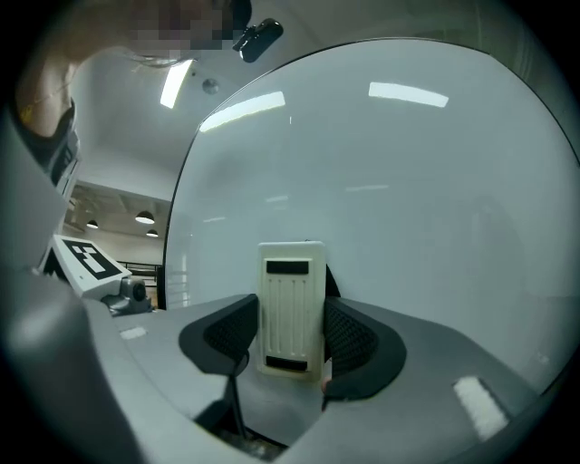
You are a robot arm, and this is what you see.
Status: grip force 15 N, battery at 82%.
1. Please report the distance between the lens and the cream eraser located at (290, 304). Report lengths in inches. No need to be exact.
4 inches.
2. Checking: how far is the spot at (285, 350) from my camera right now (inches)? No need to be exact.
3 inches.
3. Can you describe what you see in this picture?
A gripper's two black textured jaws hold a pale rectangular object with dark strips at both ends against a glossy white board, with a person's arm at the upper left and ceiling lights in the background.
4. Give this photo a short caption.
Gripper holding an eraser-like block at a whiteboard
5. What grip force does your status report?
The reported grip force is 15 N.
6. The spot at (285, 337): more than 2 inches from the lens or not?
Yes.
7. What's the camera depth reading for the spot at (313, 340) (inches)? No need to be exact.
3 inches.
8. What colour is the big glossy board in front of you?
The board is white.
